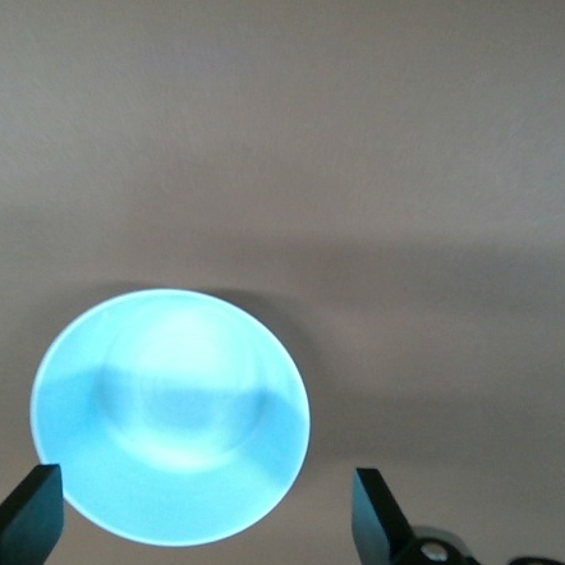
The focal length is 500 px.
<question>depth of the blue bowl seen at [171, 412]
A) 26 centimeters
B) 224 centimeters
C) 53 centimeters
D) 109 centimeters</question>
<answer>A</answer>
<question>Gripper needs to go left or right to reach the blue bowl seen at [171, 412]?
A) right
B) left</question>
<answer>B</answer>
